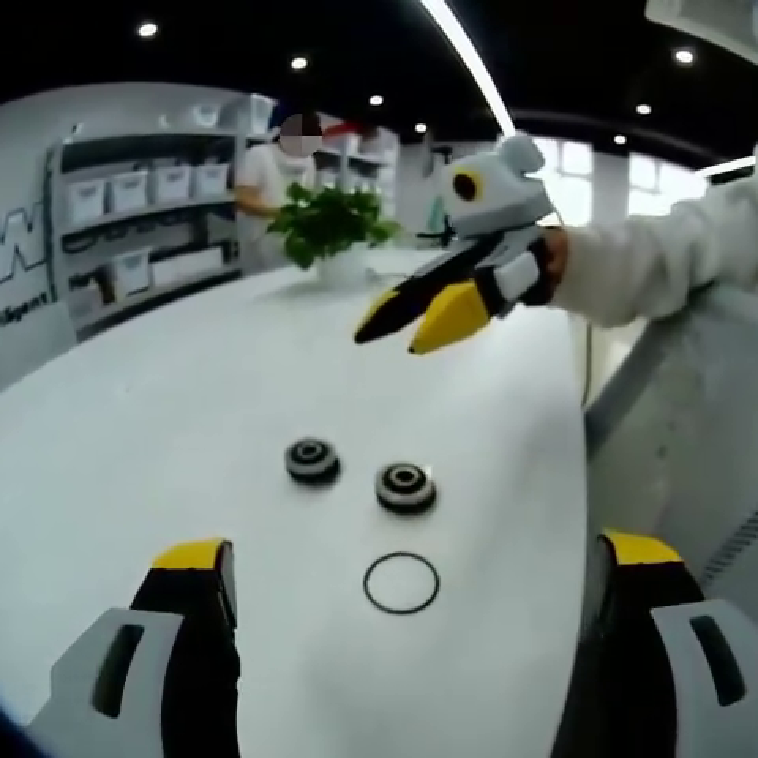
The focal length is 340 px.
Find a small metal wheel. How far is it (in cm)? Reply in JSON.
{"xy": [406, 490], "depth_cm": 21.9}
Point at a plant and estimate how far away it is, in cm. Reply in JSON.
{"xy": [322, 221], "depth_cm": 75.5}
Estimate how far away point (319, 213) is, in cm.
73.9
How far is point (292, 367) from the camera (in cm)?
43.4
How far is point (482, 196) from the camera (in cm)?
21.2
